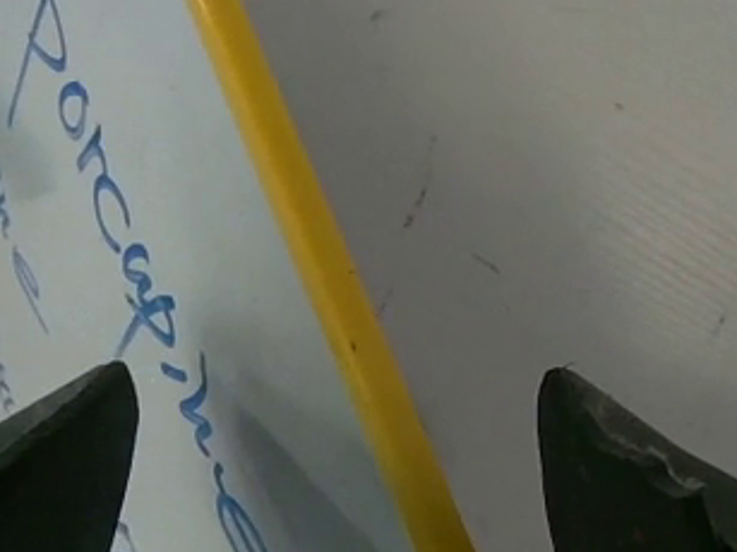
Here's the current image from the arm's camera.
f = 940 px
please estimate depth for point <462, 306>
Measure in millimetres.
317
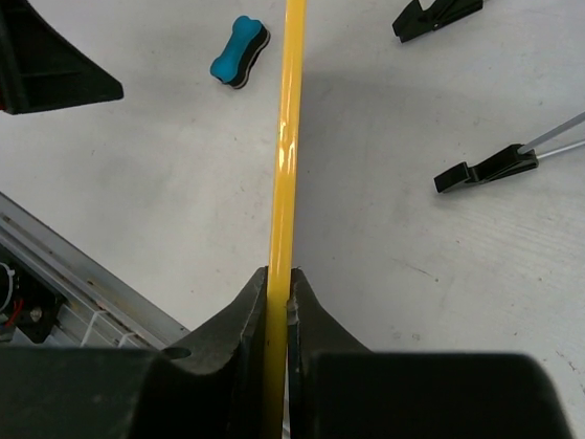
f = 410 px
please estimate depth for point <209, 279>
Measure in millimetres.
423
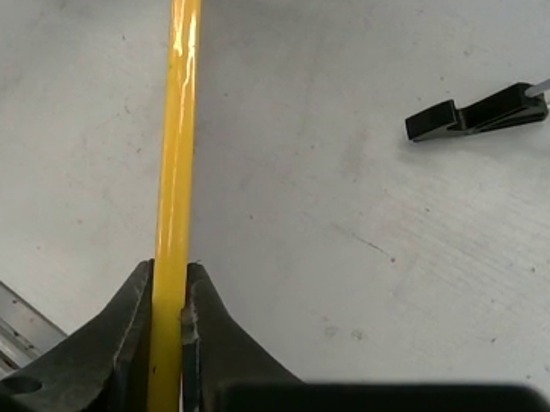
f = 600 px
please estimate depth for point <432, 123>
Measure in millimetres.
339
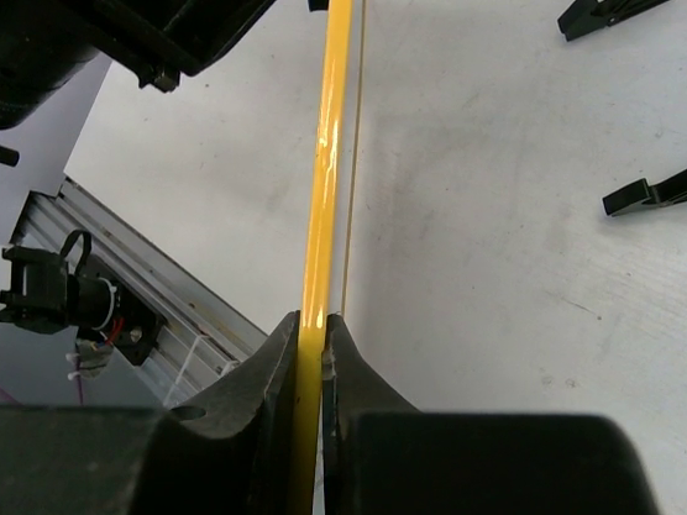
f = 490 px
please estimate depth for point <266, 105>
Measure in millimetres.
546
